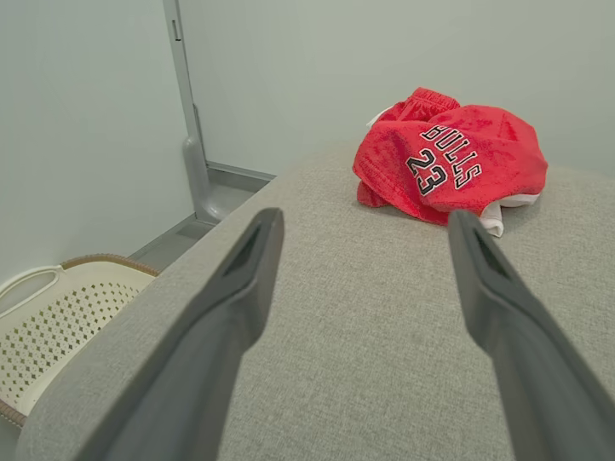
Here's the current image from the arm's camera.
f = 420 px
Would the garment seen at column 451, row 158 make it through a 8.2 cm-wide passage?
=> no
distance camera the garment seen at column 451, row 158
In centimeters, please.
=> around 36.7 cm
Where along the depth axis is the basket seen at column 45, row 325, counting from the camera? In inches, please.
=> around 24.9 in
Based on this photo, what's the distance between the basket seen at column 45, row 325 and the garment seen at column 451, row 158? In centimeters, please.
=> around 66.7 cm
